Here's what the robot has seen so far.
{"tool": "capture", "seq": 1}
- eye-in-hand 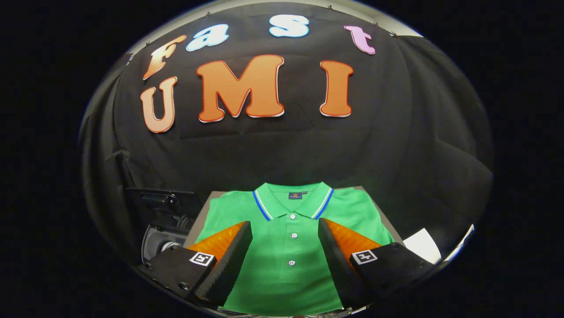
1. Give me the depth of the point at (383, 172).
The point at (383, 172) sits about 76.2 cm away.
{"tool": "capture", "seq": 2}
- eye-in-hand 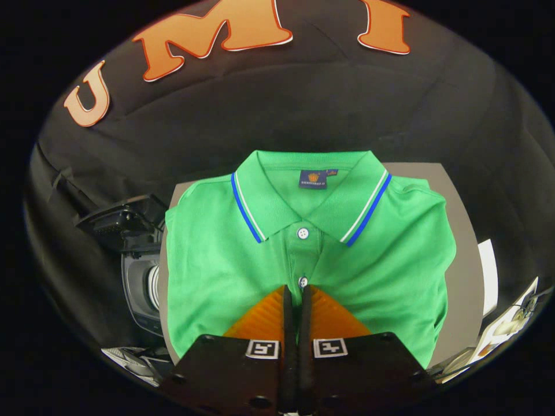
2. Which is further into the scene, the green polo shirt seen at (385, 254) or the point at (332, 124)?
That would be the point at (332, 124).
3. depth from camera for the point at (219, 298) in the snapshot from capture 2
The point at (219, 298) in the snapshot from capture 2 sits about 13.5 cm away.
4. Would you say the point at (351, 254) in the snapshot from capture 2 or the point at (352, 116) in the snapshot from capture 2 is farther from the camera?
The point at (352, 116) in the snapshot from capture 2 lies farther out.
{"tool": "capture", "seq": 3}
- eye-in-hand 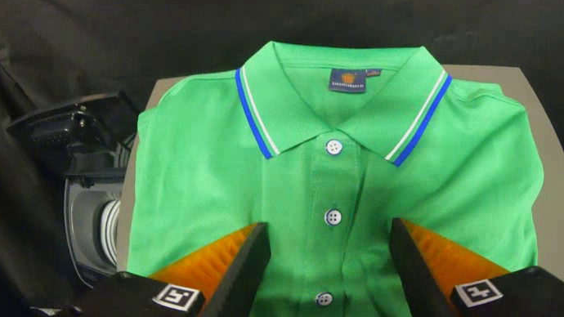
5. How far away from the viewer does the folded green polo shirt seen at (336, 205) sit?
Maybe 13.7 cm.
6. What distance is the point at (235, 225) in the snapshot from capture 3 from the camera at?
Somewhere near 14.8 cm.
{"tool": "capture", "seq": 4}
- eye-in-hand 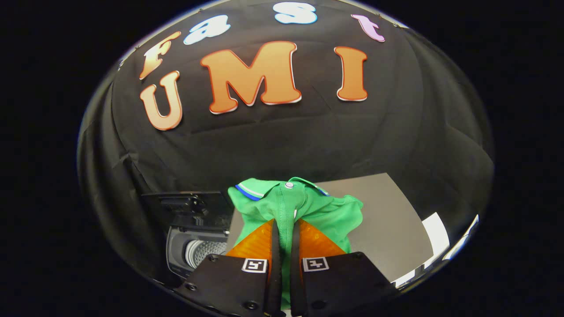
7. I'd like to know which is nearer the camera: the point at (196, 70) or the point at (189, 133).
Closer: the point at (196, 70)
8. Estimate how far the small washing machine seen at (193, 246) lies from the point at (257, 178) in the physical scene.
About 52.6 cm.
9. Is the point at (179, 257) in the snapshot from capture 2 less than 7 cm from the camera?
No.
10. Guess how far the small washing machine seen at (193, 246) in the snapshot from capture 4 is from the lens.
41.1 cm.
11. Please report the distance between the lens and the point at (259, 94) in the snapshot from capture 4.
Close to 49.3 cm.
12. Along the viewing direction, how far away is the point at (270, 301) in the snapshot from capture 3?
Looks like 12.2 cm.
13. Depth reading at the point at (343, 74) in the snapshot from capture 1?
Around 52.7 cm.
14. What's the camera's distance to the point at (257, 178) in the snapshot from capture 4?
About 71.1 cm from the camera.
